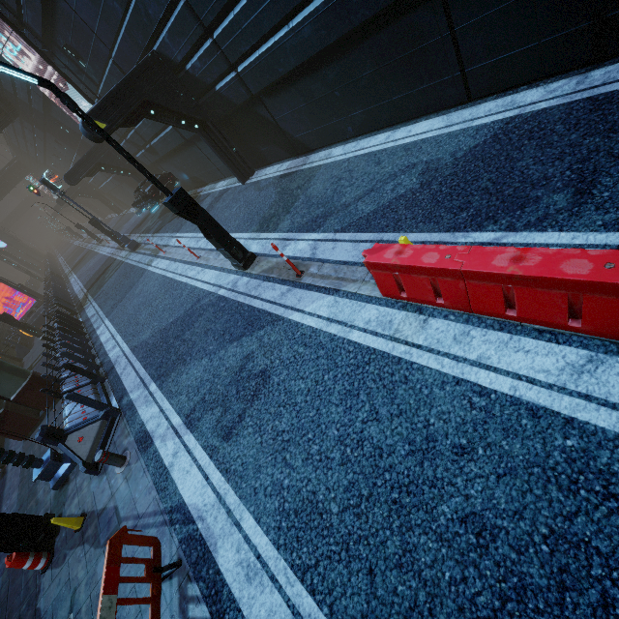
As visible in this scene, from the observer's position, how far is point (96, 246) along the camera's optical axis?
3191 cm

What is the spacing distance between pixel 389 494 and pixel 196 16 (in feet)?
38.6

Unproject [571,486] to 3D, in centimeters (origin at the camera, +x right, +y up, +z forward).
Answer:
(219, -149, 259)

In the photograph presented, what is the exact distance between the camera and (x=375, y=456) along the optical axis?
366 cm

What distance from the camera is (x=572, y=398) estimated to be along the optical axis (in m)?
2.91

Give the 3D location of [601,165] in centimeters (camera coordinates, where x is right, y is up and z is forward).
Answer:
(383, 189, 406)

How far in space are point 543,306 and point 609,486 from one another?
1606mm

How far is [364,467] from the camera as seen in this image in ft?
12.0

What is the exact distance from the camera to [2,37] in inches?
578

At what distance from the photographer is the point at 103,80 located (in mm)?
13625

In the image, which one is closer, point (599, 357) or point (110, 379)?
point (599, 357)

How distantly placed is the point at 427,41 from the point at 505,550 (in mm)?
8176

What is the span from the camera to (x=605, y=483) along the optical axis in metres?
2.49

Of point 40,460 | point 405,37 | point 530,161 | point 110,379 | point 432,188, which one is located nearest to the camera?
point 530,161

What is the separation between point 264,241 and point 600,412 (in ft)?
25.4

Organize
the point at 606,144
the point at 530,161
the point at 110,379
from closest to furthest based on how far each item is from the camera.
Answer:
the point at 606,144 < the point at 530,161 < the point at 110,379

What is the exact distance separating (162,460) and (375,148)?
8.67 metres

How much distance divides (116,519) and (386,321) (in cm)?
614

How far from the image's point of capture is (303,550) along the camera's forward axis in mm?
3543

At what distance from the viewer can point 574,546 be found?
2.40 meters

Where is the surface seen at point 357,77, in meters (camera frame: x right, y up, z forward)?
(1.16, 5.63, 7.53)

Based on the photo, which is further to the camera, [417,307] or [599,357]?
[417,307]

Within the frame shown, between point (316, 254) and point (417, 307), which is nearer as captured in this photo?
point (417, 307)
